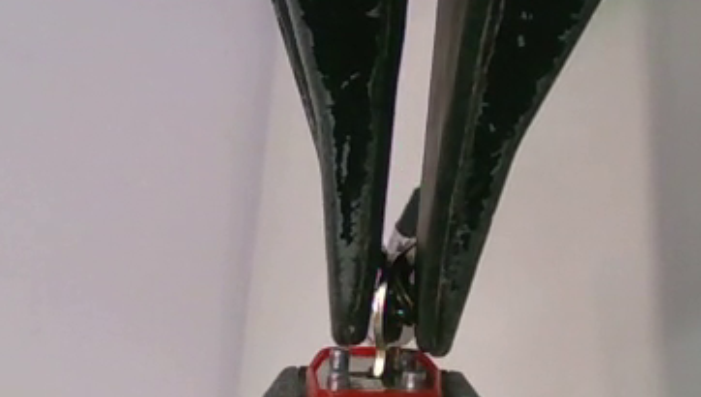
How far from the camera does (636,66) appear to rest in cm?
26.5

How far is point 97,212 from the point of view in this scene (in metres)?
0.749

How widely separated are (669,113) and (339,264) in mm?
164

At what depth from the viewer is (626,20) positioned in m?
0.275

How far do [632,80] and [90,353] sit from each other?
563 millimetres

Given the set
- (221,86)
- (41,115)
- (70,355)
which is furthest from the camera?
(221,86)

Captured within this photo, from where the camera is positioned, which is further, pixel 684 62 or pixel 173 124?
pixel 173 124

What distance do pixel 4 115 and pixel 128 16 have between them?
155 millimetres

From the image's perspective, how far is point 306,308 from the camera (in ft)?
1.860

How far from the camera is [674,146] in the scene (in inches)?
9.36

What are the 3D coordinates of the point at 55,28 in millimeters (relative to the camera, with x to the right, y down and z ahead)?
(-270, -154, 797)

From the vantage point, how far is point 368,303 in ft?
0.380

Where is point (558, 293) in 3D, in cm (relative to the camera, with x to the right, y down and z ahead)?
(7.1, 3.2, 27.8)

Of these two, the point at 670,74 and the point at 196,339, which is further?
the point at 196,339

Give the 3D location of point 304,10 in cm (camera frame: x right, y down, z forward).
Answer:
(-0.5, -2.0, 9.3)

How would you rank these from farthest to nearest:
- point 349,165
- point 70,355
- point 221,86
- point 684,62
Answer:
1. point 221,86
2. point 70,355
3. point 684,62
4. point 349,165

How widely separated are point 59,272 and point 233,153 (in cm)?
19.7

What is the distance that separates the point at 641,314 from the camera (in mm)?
235

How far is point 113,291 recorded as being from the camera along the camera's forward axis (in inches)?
28.71

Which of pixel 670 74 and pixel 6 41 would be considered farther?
pixel 6 41

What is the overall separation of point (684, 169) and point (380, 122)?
0.158 metres

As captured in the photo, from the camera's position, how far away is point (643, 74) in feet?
0.851

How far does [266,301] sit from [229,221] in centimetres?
12.5
